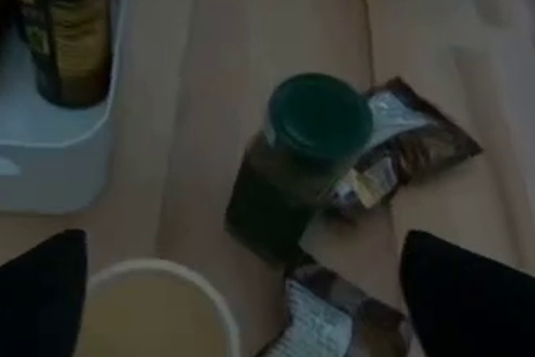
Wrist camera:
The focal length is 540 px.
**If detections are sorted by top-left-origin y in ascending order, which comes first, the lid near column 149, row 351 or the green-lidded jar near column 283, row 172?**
the green-lidded jar

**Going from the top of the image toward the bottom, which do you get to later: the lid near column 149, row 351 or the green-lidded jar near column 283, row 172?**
the lid

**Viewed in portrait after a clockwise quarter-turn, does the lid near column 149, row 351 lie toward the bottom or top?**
top

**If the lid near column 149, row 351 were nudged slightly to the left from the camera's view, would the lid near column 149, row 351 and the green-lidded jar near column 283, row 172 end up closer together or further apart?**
further apart

